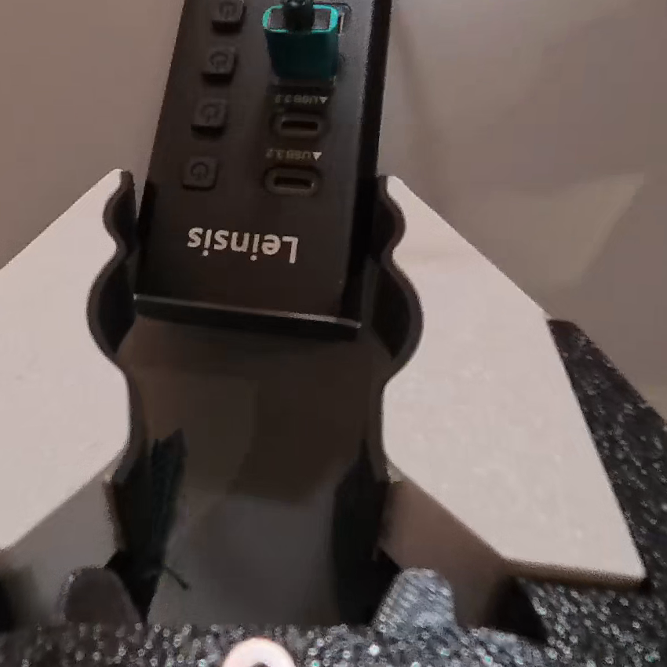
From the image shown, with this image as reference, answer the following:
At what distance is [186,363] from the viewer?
148 mm

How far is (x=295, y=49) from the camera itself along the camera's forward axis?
0.407ft

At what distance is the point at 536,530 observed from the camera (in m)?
0.07

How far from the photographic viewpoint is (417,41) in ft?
0.54

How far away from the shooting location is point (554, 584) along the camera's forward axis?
68 millimetres

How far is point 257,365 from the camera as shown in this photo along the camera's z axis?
148 millimetres

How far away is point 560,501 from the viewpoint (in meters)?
0.07
